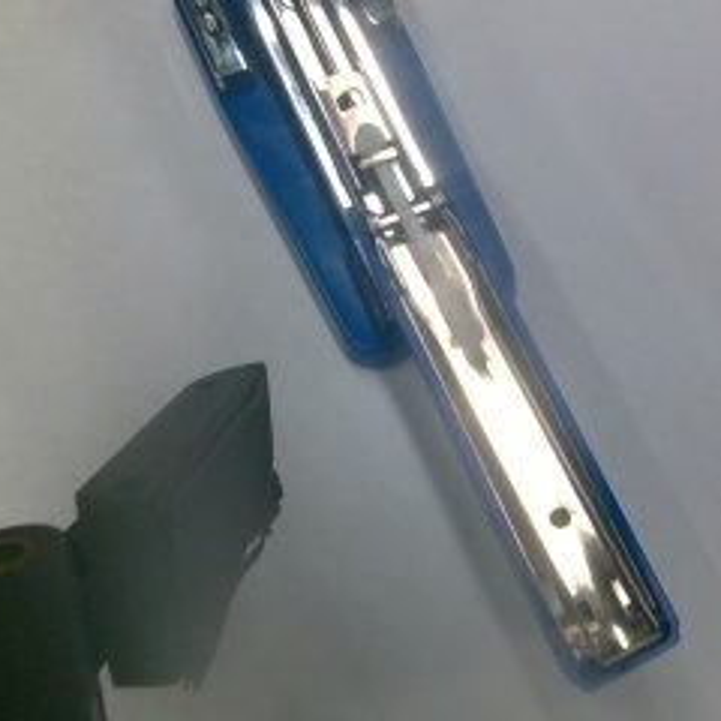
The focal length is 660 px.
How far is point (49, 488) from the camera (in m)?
0.160
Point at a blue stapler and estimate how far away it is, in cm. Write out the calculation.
Position in the image: (325, 103)
Endpoints: (354, 360), (513, 281)
Span in the image = sqrt((513 - 354)^2 + (360 - 281)^2) = 178 px
Physical span ≈ 4.4 cm
Depth = focal length * physical span / span in the image = 660 * 4.4 / 178 = 16.3 cm
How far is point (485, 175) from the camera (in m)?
0.186
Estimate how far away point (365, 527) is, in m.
0.162
